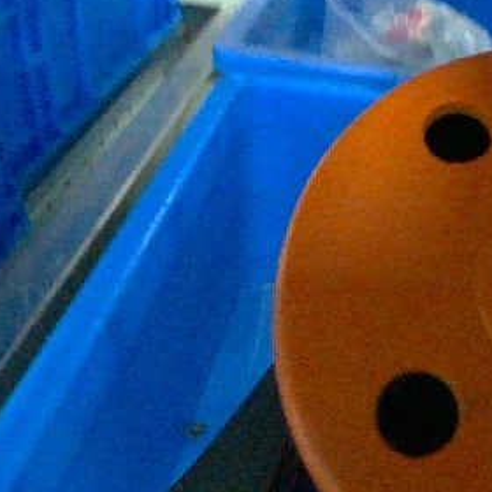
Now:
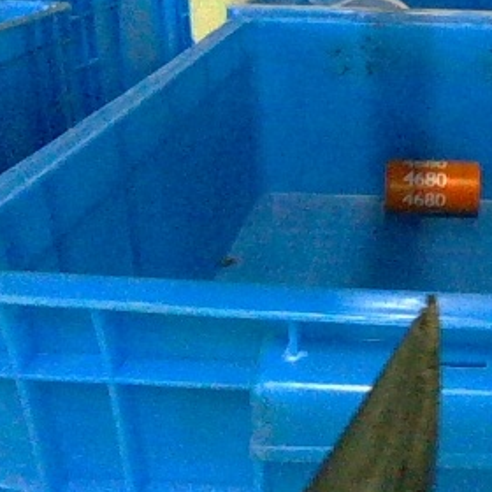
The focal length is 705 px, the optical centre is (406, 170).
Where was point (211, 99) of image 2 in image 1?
[184, 245]
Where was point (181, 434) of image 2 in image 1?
out of view
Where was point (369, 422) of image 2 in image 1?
on the gripper
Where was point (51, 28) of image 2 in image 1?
out of view
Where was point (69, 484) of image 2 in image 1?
out of view
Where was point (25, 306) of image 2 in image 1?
out of view
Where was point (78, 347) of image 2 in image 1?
out of view
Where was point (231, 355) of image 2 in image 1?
out of view
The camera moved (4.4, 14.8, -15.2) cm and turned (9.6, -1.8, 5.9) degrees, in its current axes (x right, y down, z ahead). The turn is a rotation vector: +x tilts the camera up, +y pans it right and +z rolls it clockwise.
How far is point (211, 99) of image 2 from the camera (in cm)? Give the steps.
Match in image 1: (184, 245)
Lens distortion: small
Without the rotation = (184, 245) rotated by (-9.6, 1.8, -5.9) degrees = (216, 389)
Parallax in y = 389 - 99 = 290 px
Pixels from centre = 389 - 170 = 219 px
Depth = (focal length * move down - pixels from centre * move ahead) / parallax = (705 * 14.8 - 219 * (-15.2)) / 290 = (10434 - (-3328.8)) / 290 = 13762.8 / 290 = 47.5 cm
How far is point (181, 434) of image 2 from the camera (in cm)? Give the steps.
Match in image 1: out of view, so can't triangulate
Estimated depth ≈ 20.6 cm
